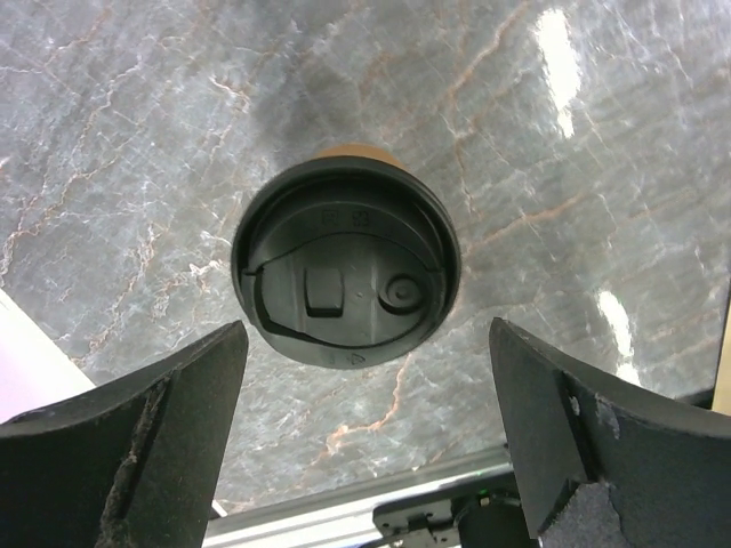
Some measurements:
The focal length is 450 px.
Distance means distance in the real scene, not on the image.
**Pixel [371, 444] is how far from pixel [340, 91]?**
approx. 261 mm

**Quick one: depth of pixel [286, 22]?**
approx. 211 mm

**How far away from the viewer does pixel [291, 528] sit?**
approx. 411 mm

